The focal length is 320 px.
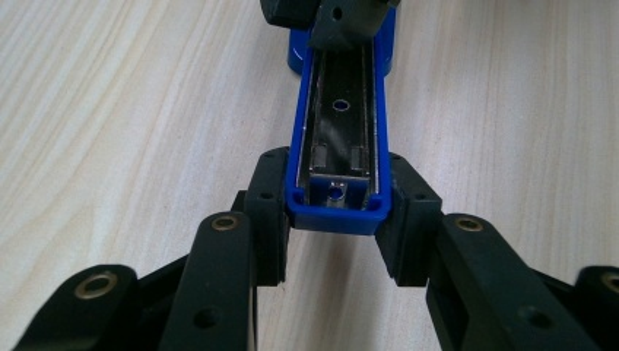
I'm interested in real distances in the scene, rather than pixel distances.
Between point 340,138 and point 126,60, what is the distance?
0.137 meters

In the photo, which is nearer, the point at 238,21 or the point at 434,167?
the point at 434,167

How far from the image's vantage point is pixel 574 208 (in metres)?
0.131

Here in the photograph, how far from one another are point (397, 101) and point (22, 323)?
0.587 feet

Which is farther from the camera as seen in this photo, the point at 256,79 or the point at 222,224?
the point at 256,79

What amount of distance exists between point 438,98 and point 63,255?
0.580ft

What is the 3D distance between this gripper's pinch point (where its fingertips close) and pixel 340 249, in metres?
0.032

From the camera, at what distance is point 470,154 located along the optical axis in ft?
0.457

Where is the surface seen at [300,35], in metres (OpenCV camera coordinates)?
(-0.004, -0.063, 0.143)

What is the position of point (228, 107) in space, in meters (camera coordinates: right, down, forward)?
(-0.038, -0.032, 0.149)

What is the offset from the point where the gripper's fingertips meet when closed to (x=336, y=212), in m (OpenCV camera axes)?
(-0.004, 0.006, -0.044)

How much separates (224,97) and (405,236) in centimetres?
11.6

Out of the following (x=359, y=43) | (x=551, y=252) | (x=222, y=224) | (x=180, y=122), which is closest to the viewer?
(x=222, y=224)

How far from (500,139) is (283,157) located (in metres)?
0.109

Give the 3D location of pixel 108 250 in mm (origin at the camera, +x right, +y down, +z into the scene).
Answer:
(-83, 31, 130)

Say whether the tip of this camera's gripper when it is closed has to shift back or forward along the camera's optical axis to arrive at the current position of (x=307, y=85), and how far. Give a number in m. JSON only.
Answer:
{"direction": "back", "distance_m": 0.023}

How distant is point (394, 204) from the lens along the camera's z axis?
0.228 feet

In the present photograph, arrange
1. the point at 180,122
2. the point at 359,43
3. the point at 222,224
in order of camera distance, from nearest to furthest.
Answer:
the point at 222,224 → the point at 359,43 → the point at 180,122

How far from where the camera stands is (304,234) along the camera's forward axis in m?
0.130

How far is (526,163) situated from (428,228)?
0.102 metres

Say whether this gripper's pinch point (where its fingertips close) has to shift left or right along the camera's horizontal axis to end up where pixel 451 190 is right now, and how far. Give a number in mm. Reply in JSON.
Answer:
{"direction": "right", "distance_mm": 50}

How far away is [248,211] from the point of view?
66mm

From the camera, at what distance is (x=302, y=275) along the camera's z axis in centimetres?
12.5

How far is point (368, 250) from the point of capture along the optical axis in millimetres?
127

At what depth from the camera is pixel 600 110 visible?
145mm

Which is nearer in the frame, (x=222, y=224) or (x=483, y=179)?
(x=222, y=224)

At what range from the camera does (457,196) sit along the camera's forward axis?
13.3 cm
